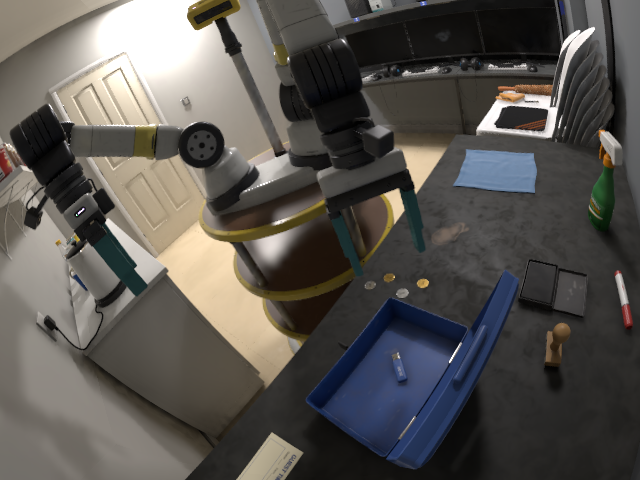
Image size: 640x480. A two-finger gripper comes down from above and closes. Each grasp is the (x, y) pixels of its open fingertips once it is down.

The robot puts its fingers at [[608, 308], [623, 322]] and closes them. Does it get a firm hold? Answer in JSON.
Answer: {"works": false, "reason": "finger_hits_object"}

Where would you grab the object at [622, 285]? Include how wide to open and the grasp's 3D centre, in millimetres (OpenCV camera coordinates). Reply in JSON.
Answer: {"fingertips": [[609, 294], [633, 306]], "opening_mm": 63, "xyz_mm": [589, 118, 370]}

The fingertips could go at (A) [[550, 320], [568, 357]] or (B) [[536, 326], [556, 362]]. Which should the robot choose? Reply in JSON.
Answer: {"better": "A", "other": "slips"}

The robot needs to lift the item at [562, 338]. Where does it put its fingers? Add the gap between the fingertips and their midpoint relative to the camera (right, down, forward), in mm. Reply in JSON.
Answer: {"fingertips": [[544, 336], [571, 338]], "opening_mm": 50, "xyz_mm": [383, 157, 362]}

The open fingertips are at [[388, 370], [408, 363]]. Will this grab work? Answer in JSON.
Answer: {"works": true}

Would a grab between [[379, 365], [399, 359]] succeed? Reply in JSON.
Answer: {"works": false, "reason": "finger_hits_object"}

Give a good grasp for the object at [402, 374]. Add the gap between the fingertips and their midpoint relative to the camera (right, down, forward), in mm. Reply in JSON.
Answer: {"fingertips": [[387, 371], [410, 364]], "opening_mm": 42, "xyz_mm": [139, 225, 487]}

